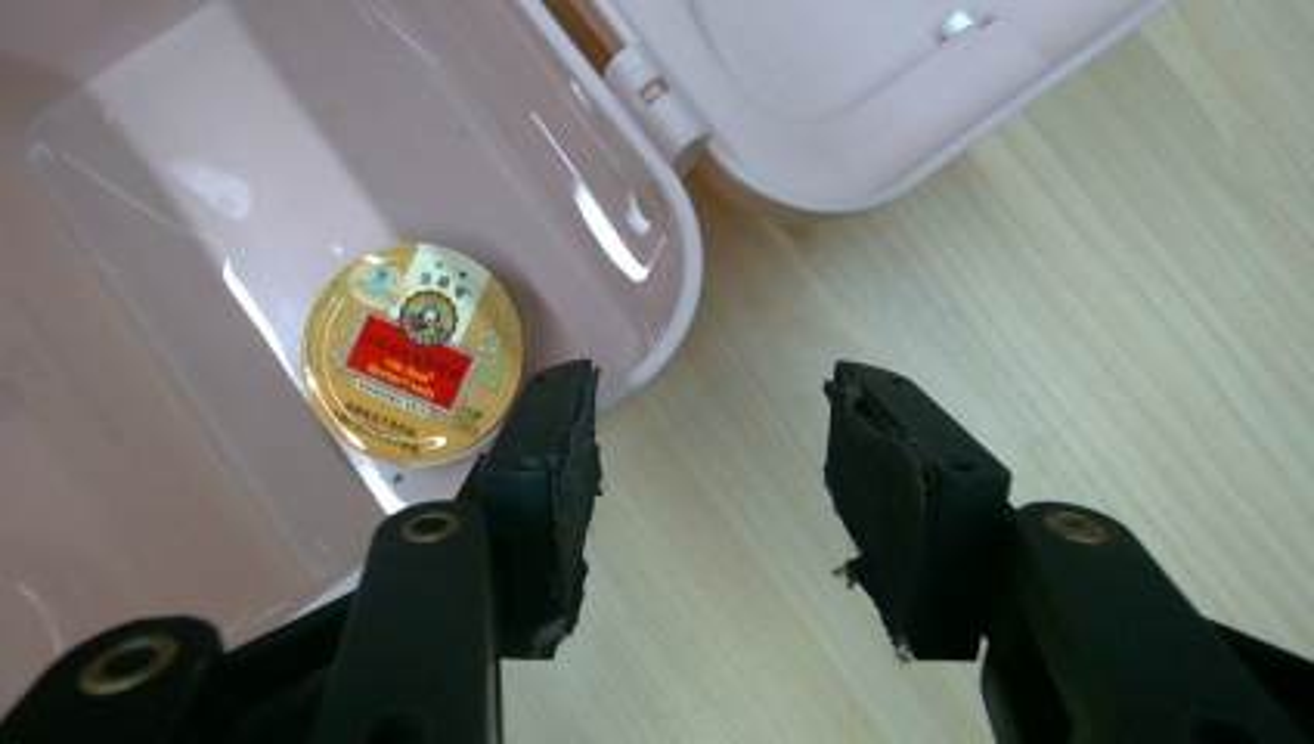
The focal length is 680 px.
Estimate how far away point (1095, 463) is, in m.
0.24
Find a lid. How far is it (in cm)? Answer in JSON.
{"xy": [847, 91], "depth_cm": 14.8}
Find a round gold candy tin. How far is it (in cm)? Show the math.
Pixel: (413, 345)
Edge pixels: (305, 353), (525, 353)
Size in the image = 525 - 305 = 220 px
Physical size ~ 6.8 cm
Distance from the camera = focal length * physical size / size in the image = 680 * 6.8 / 220 = 21.0 cm
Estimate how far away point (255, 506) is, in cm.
22.7
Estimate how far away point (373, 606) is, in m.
0.06
